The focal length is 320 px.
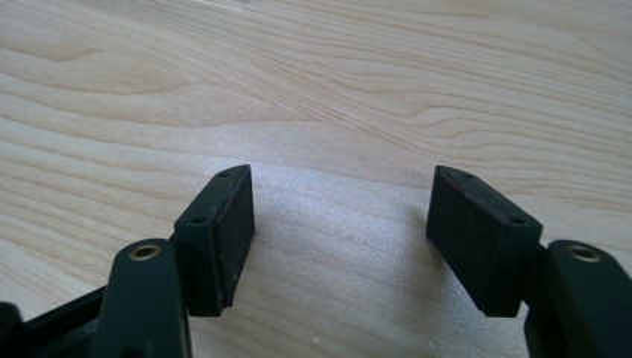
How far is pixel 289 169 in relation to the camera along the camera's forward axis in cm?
11.8

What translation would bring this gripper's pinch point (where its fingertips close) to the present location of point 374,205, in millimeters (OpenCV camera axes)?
(13, 5, 1)

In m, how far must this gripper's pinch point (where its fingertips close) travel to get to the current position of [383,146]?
0.028

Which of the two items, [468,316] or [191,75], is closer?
[468,316]

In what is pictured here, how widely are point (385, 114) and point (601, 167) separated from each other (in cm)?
8.3

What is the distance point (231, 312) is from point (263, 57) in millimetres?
109

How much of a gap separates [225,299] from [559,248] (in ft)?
0.224

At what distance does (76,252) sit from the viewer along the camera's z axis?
103 millimetres

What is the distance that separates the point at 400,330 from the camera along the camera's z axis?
0.303 feet

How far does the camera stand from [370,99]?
0.135 metres

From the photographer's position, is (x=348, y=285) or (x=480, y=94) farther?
(x=480, y=94)

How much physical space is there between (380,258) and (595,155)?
9.5 centimetres

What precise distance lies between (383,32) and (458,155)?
74 mm

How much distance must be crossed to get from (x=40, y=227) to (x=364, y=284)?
0.109 meters

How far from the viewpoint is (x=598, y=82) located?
140mm

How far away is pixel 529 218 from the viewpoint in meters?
0.065

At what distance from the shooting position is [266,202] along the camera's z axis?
0.367 ft

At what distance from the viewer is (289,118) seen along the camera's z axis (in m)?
0.130

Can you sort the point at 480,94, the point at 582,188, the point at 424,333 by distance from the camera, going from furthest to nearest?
1. the point at 480,94
2. the point at 582,188
3. the point at 424,333

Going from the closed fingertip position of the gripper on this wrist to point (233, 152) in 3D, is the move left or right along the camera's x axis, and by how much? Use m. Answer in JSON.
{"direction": "left", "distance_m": 0.039}

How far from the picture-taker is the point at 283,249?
104 millimetres

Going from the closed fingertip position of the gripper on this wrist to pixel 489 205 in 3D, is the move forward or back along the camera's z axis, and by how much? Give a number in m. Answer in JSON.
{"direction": "back", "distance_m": 0.041}

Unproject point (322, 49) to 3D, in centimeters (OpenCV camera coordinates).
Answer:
(0.5, -6.0, 14.9)

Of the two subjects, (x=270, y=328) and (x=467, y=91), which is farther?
(x=467, y=91)

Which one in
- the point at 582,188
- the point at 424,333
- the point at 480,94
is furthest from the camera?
the point at 480,94

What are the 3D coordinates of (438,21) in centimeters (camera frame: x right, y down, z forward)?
(6.4, -7.9, 16.0)

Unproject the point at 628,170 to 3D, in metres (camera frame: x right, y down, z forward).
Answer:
(0.118, -0.003, 0.119)
